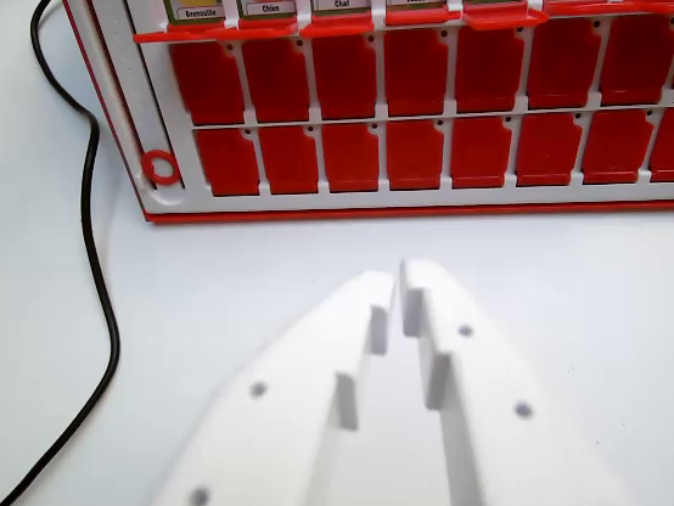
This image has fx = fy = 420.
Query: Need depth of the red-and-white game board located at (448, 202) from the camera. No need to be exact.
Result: Approximately 219 mm
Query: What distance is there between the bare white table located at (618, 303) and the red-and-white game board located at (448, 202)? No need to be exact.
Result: Approximately 96 mm
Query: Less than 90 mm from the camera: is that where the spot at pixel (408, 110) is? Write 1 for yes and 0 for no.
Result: 0
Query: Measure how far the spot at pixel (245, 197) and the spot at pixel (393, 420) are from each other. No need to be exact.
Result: Approximately 135 mm
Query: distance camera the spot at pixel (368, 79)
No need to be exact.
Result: Approximately 186 mm
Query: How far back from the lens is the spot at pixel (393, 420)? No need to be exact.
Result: Approximately 201 mm
